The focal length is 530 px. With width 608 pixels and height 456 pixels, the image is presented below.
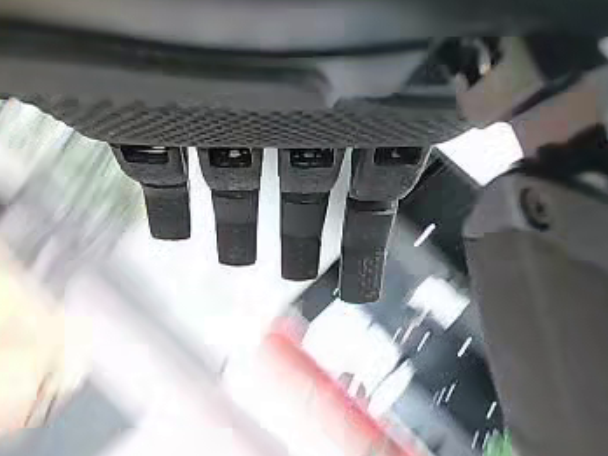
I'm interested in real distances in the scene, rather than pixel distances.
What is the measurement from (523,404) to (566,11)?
0.068 meters

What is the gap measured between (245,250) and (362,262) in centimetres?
4.0

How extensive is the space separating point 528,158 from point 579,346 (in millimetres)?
29

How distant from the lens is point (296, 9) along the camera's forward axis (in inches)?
2.06

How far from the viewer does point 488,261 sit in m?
0.080

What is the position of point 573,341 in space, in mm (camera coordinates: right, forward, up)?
(37, 75, -16)

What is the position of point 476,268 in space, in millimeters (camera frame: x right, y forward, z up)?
(26, 84, -7)

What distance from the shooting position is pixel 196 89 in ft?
0.205

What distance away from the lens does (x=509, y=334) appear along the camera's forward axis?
0.087 m

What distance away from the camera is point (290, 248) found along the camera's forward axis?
18.6cm

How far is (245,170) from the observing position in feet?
0.423

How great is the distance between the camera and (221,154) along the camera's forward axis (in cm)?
12.3

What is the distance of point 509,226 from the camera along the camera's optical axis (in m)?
0.071

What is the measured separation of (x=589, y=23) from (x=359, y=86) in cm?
2.2

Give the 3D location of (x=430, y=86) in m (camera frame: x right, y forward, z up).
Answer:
(0.015, 0.067, 0.016)

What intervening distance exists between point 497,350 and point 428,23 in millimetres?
60

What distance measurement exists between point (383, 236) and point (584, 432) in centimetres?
8.7

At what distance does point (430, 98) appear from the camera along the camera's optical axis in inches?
2.79
